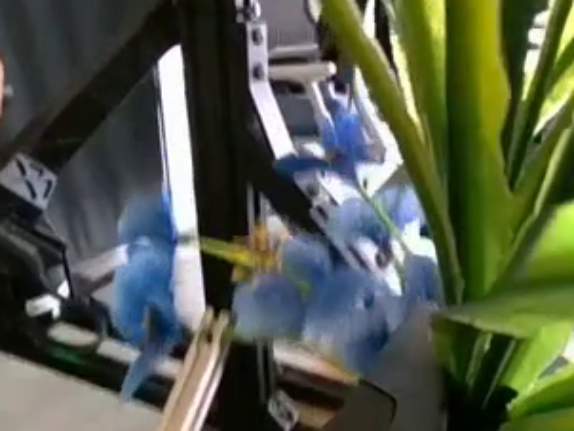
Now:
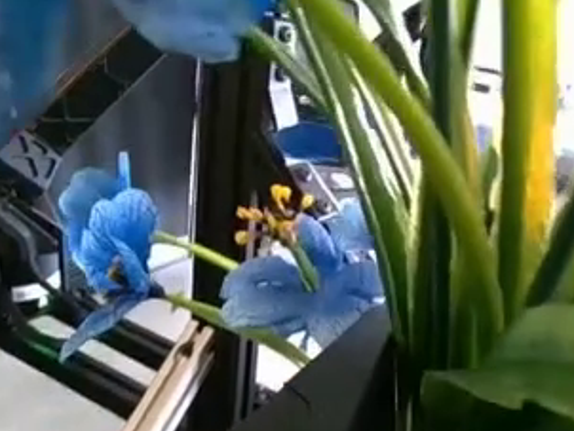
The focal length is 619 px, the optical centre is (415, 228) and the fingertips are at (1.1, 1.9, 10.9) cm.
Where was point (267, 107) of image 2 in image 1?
[250, 105]
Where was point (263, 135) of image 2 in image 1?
[250, 132]
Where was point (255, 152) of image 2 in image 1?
[246, 147]
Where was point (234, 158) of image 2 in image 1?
[226, 156]
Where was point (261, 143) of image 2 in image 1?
[249, 139]
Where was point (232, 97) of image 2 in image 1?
[216, 101]
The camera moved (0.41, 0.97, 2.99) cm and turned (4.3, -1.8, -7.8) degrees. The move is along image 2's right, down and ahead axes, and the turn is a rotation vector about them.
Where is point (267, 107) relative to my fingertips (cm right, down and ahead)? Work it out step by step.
Same point in image 1: (250, 105)
Lens distortion: small
Corrected for the turn = (250, 105) rotated by (-4.3, 1.8, 7.8) degrees = (287, 134)
Shift in y = 134 - 107 = 27 px
Pixels from centre = 134 - 228 = -94 px
Depth = (focal length * move down - pixels from centre * move ahead) / shift = (619 * 0.97 - (-94) * 2.99) / 27 = (600.43 - (-281.06)) / 27 = 881.49 / 27 = 32.6 cm
Right of the camera = (x - centre x) * depth / focal length = (267 - 415) * 32.6 / 619 = -7.8 cm
Down from the camera = (y - centre y) * depth / focal length = (107 - 228) * 32.6 / 619 = -6.4 cm
Offset = (right, down, depth) - fingertips = (-7.8, -6.4, 32.6) - (1.1, 1.9, 10.9) = (-8.9, -8.3, 21.7) cm
Between the fingers? no
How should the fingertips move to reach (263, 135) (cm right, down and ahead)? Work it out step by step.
Same point in image 1: (250, 132)
Lens distortion: small
Corrected for the turn = (250, 132) rotated by (-4.3, 1.8, 7.8) degrees = (283, 160)
Shift in y = 160 - 135 = 25 px
Pixels from centre = 160 - 228 = -68 px
Depth = (focal length * move down - pixels from centre * move ahead) / shift = (619 * 0.97 - (-68) * 2.99) / 25 = (600.43 - (-203.32)) / 25 = 803.75 / 25 = 32.1 cm
Right of the camera = (x - centre x) * depth / focal length = (263 - 415) * 32.1 / 619 = -7.9 cm
Down from the camera = (y - centre y) * depth / focal length = (135 - 228) * 32.1 / 619 = -4.8 cm
Offset = (right, down, depth) - fingertips = (-7.9, -4.8, 32.1) - (1.1, 1.9, 10.9) = (-9.0, -6.7, 21.2) cm
Between the fingers? no
